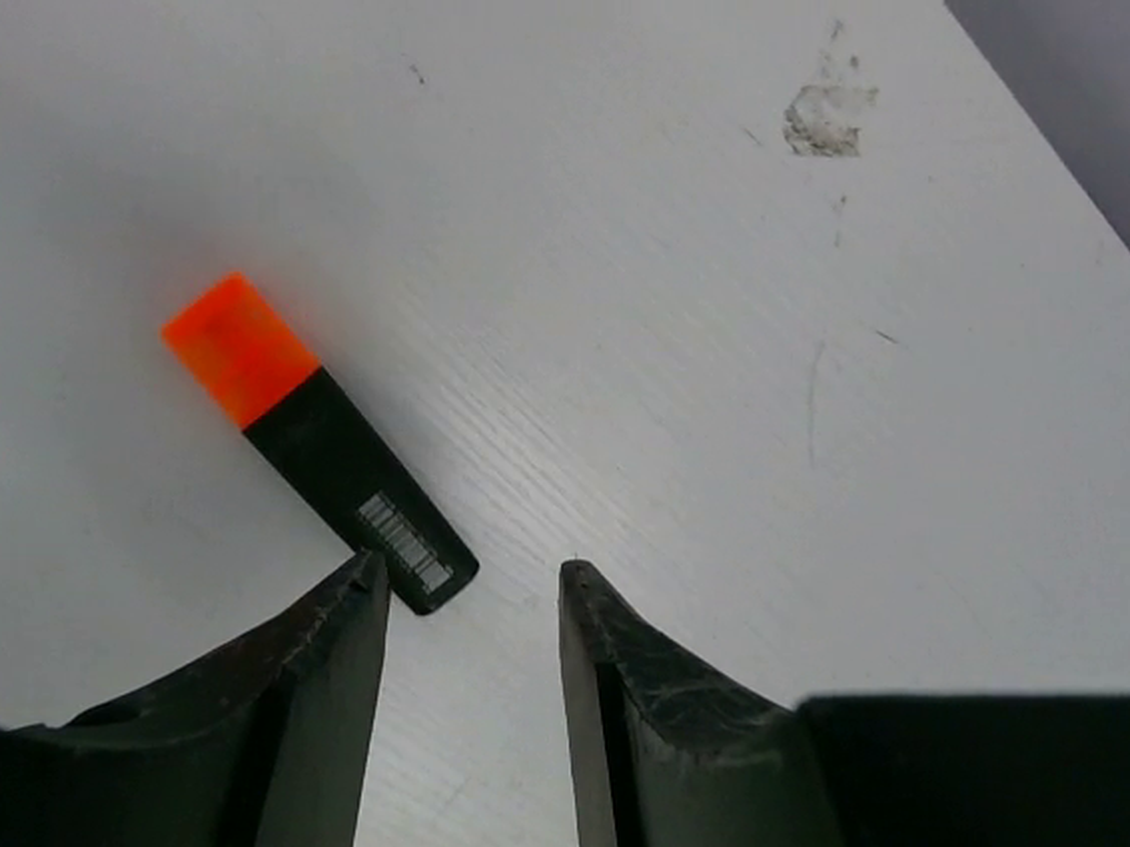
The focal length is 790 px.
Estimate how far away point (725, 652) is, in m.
0.26
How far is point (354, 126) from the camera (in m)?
0.21
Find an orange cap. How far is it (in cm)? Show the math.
Pixel: (236, 344)
Edge pixels: (197, 300), (282, 398)
Size in the image = √((282 - 197)² + (398 - 300)²) = 130 px
Physical size ≈ 3.2 cm
Depth = focal length · physical size / size in the image = 790 · 3.2 / 130 = 19.4 cm
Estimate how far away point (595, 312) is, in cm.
22.8
